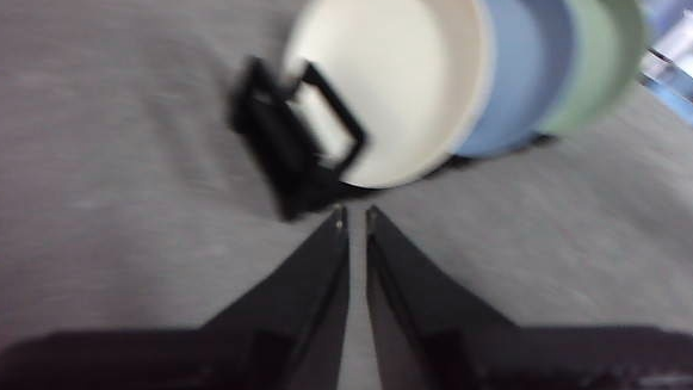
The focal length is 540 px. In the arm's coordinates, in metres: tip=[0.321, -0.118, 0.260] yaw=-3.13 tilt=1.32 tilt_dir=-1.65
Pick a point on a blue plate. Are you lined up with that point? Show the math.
Blue plate: at (534, 25)
Going straight down, the gripper lands: below the picture
Gap right in the picture ≈ 0.209 m
Gap up in the picture ≈ 0.392 m
Picture right, in the arm's axes = (cos(yaw), sin(yaw)) = (cos(-3.13), sin(-3.13)) = (-1.000, -0.012)
Picture up, in the arm's axes = (-sin(yaw), cos(yaw)) = (0.012, -1.000)
Move = gap right * picture right + gap up * picture up = 0.209 * (-1.000, -0.012) + 0.392 * (0.012, -1.000) = (-0.204, -0.395) m
New position = tip + move = (0.321, -0.118) + (-0.204, -0.395) = (0.117, -0.513) m
Length of the move = sqrt((-0.204)^2 + (-0.395)^2) = 0.445 m
Lined up (within 0.02 m)? 0.445 >= 0.02, so no
